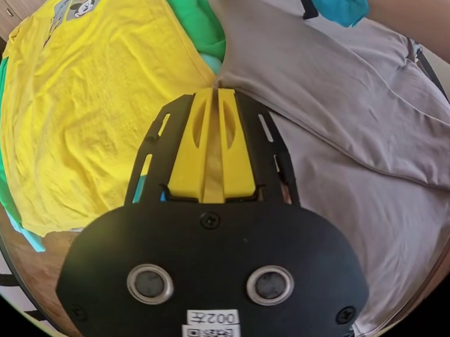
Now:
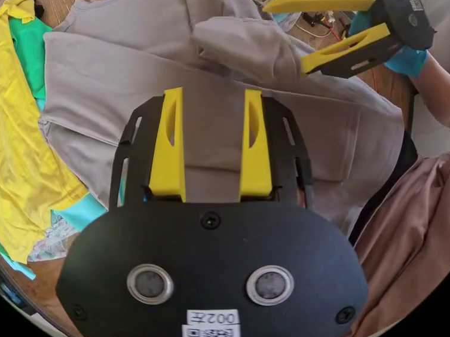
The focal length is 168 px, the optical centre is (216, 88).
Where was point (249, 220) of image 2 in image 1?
on the gripper
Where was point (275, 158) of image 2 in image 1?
on the gripper
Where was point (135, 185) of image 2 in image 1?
on the gripper
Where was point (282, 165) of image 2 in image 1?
on the gripper
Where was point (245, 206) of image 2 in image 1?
on the gripper
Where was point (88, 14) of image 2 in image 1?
out of view
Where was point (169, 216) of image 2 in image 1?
on the gripper
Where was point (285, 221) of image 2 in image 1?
on the gripper
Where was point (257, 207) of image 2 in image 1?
on the gripper
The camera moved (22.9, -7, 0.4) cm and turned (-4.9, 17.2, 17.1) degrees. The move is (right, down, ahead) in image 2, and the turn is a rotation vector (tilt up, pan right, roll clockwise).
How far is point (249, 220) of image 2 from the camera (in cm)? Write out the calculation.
Match in image 1: it moves with the camera, so can't triangulate
Depth: about 4.5 cm
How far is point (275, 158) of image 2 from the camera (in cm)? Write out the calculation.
Match in image 1: it moves with the camera, so can't triangulate
Depth: about 7.2 cm
